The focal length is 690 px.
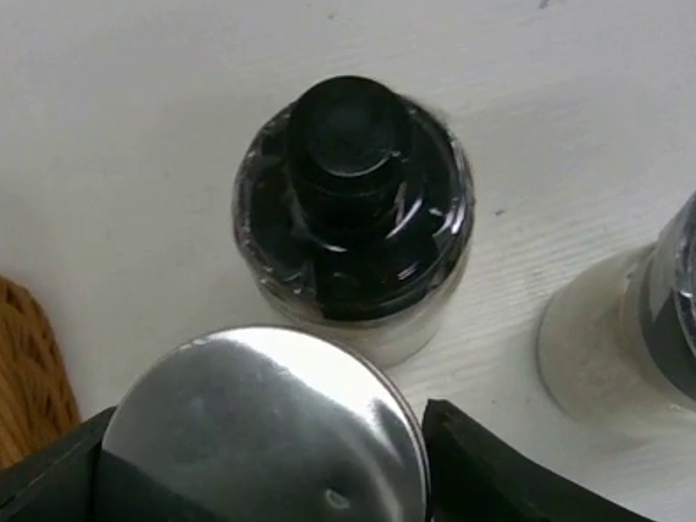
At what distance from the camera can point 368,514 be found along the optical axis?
0.342 ft

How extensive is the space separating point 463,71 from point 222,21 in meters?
0.104

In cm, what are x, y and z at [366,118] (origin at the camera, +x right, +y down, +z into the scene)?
(0.3, -2.6, 13.2)

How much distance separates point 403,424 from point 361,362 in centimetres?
1.2

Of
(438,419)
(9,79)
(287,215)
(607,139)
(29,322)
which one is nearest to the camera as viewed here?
(438,419)

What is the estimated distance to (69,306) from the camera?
27.5cm

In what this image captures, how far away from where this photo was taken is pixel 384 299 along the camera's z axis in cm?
15.8

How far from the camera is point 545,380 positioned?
0.255 m

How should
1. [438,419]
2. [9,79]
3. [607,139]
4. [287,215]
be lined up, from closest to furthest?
[438,419] → [287,215] → [607,139] → [9,79]

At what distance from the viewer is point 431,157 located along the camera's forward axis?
0.158 m

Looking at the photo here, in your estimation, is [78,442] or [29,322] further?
[29,322]

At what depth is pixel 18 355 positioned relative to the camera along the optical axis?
221 mm

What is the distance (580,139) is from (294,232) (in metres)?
0.168

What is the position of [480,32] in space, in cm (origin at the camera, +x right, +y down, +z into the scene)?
(5.3, -9.2, 29.4)

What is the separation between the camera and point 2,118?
0.974 ft

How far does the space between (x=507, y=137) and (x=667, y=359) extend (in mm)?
148

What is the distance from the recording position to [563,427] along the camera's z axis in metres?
0.255

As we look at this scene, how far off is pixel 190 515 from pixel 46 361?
168 millimetres

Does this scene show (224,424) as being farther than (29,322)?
No

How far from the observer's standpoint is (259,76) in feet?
0.967

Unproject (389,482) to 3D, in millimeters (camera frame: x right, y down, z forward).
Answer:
(6, 35, 106)

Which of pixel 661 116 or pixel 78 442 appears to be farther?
pixel 661 116

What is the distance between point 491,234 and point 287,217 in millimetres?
137
